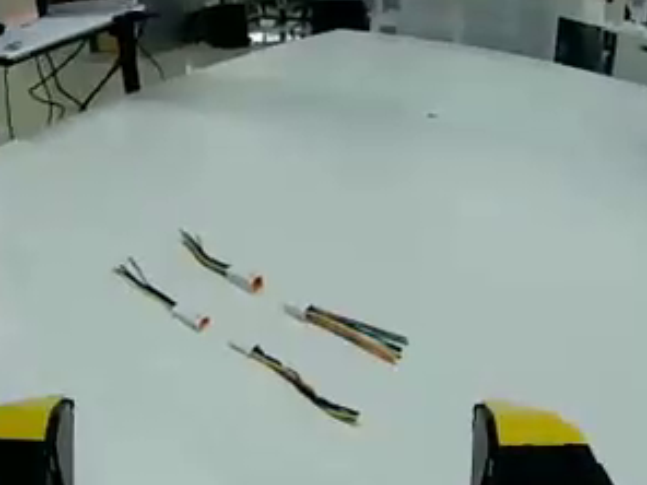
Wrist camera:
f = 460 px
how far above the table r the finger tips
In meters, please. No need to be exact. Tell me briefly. The drop is 0.10 meters.
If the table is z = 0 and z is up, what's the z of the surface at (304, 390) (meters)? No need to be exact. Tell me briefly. Its height is 0.00 meters.
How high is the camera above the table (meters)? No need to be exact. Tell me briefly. The camera is at 0.21 meters.
